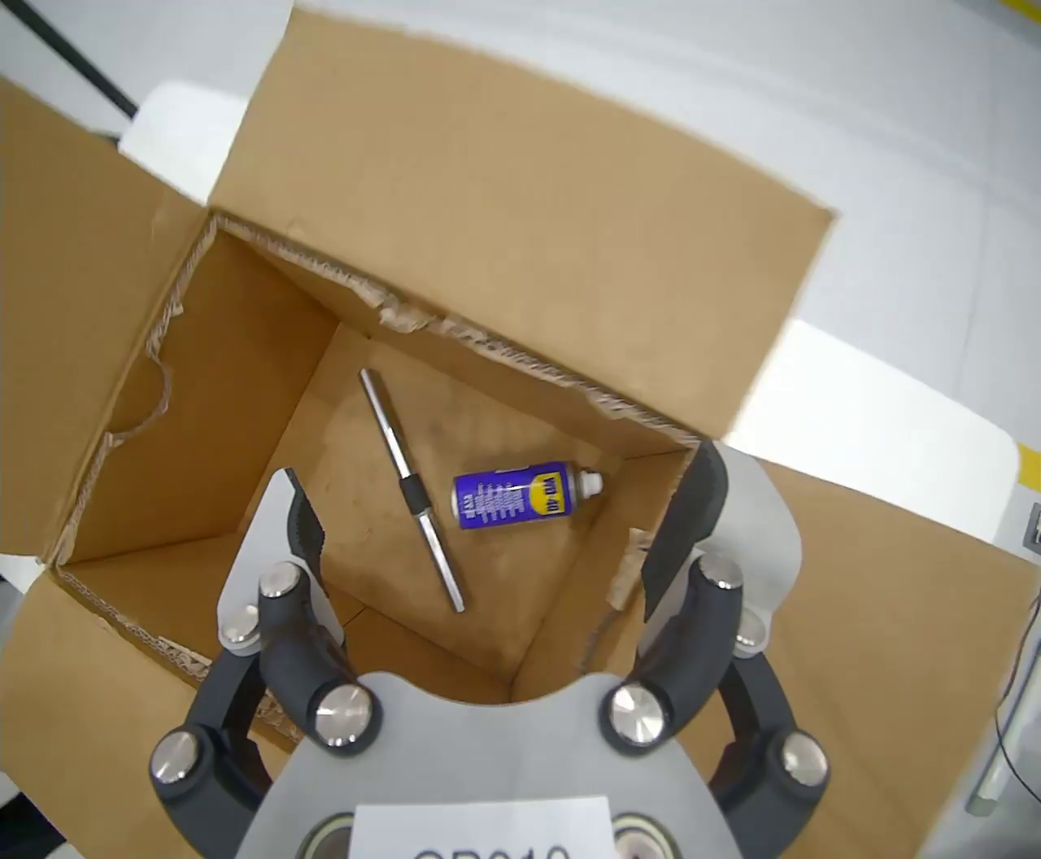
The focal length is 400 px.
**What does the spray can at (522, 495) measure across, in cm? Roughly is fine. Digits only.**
4

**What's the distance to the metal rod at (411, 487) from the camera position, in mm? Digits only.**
330

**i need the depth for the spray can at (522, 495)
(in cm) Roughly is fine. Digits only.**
29

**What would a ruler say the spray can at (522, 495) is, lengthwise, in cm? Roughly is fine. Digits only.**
10

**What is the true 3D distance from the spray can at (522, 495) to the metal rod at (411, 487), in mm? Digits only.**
98

